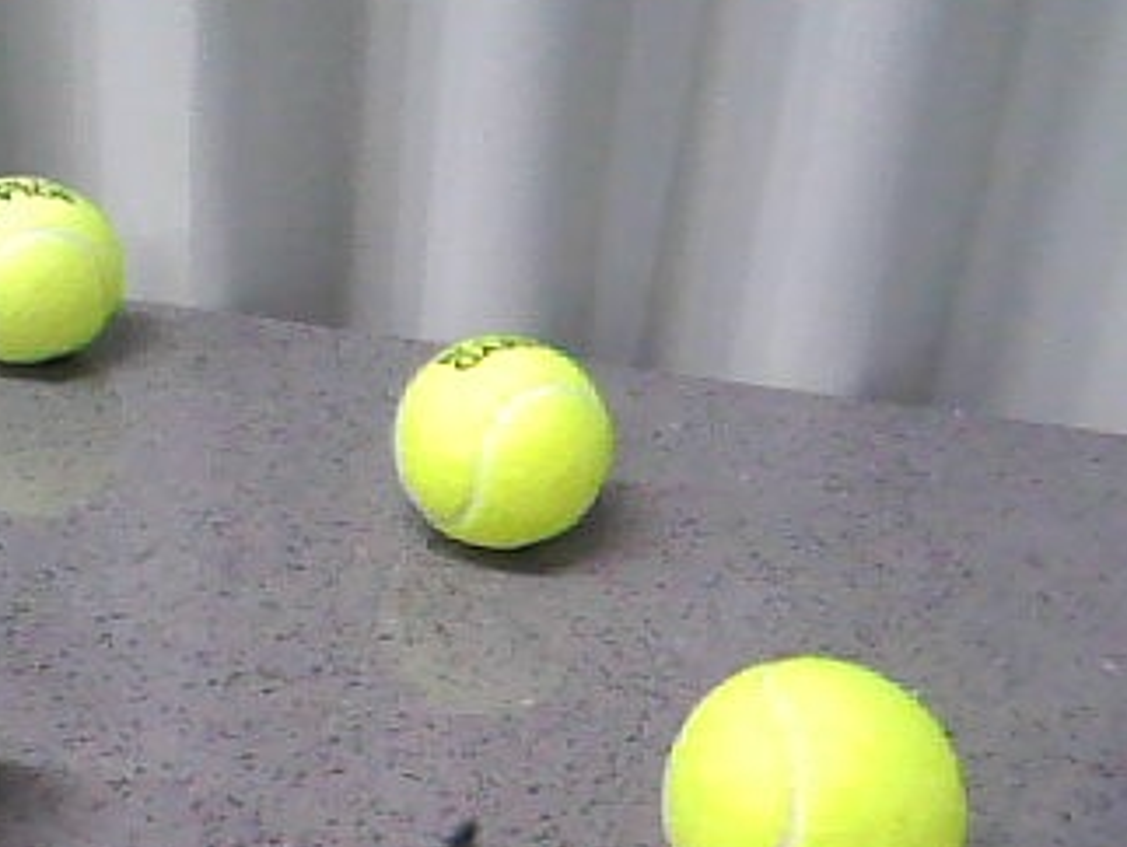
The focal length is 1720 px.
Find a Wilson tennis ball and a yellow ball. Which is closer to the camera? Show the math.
Wilson tennis ball: pixel (19, 264), depth ≈ 59.9 cm
Yellow ball: pixel (813, 792), depth ≈ 36.9 cm
Compare the depths: 36.9 < 59.9
Closer to the camera: yellow ball
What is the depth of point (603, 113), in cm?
64.8
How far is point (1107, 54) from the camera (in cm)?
61.5
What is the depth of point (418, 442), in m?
0.525
